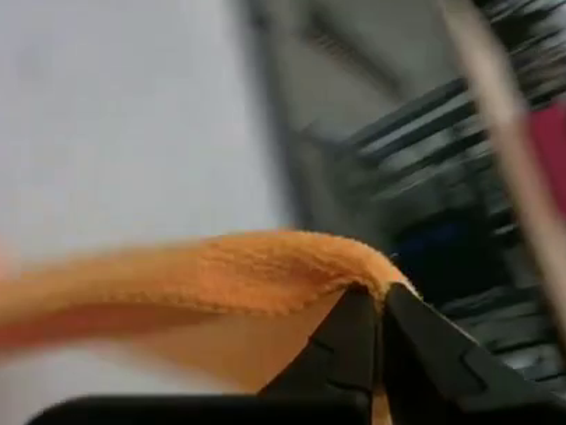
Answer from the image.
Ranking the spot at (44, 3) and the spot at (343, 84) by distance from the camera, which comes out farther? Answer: spot at (343, 84)
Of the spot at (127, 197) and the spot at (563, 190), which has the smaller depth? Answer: spot at (127, 197)
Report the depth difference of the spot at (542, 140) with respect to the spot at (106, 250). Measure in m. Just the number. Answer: 1.81
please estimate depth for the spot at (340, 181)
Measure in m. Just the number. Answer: 2.43
